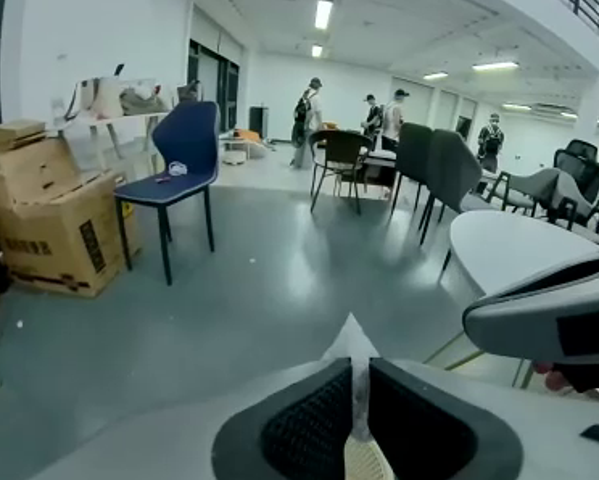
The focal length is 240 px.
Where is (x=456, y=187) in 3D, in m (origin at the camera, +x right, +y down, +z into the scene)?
(0.865, -0.300, 1.151)

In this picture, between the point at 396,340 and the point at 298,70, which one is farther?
the point at 298,70

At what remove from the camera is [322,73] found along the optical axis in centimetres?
502.7

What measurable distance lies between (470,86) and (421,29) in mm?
1996

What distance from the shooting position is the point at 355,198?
2.48 metres

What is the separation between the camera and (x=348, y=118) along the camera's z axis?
211.50 inches

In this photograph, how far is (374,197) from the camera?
2585 mm

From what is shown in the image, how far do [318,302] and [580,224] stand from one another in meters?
2.27

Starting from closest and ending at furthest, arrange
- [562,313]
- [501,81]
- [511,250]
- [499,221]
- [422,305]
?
1. [562,313]
2. [511,250]
3. [499,221]
4. [422,305]
5. [501,81]

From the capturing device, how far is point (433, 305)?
3.625 feet

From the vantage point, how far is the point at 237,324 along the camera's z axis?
100.9 cm

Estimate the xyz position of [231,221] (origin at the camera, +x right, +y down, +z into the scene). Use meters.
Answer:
(-0.520, -0.139, 1.867)

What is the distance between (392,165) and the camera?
227.8cm

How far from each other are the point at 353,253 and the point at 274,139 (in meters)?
5.18

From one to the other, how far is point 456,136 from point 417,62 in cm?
503.9

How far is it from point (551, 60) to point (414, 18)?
7.950 feet

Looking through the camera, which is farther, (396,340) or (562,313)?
(396,340)

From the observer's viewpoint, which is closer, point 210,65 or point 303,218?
point 303,218

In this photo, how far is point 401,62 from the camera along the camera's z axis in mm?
4434

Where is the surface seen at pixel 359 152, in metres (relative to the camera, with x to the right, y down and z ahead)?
(0.462, -0.705, 1.821)

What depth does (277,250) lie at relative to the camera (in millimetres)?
1538

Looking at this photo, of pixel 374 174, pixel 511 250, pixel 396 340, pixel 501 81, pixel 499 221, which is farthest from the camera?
pixel 501 81

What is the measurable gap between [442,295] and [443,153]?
32.85 inches
